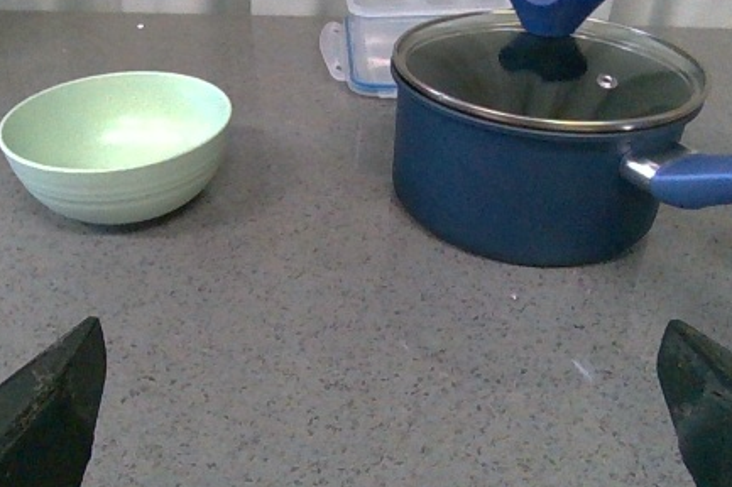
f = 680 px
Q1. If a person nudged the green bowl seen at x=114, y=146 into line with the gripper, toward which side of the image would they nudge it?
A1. right

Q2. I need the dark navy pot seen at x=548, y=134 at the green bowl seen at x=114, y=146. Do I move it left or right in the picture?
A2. left

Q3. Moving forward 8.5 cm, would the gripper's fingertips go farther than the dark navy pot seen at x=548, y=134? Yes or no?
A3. no

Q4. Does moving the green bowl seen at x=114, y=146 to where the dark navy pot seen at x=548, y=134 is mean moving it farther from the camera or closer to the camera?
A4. closer

